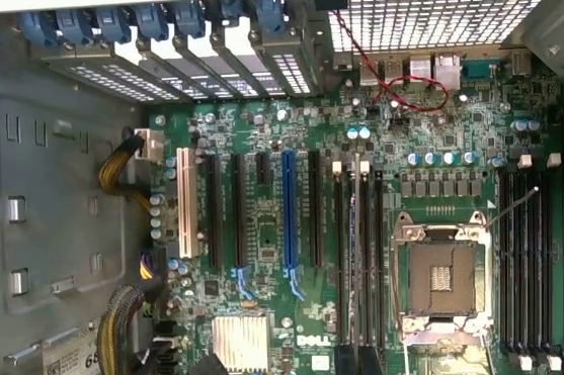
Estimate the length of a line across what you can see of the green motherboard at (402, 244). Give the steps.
True span ≈ 30.9 cm
Edge pixels: (166, 249), (562, 241)
Span in pixels = √((562 - 166)² + (249 - 241)²) = 396 px
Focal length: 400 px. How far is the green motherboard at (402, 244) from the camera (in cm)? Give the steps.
Depth = focal length × true span / span in pixels = 400 × 30.9 / 396 = 31.2 cm
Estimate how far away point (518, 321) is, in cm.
30.1
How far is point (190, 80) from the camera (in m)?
0.266
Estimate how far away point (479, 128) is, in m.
0.303
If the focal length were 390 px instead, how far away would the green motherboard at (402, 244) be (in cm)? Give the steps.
Depth = focal length × true span / span in pixels = 390 × 30.9 / 396 = 30.4 cm
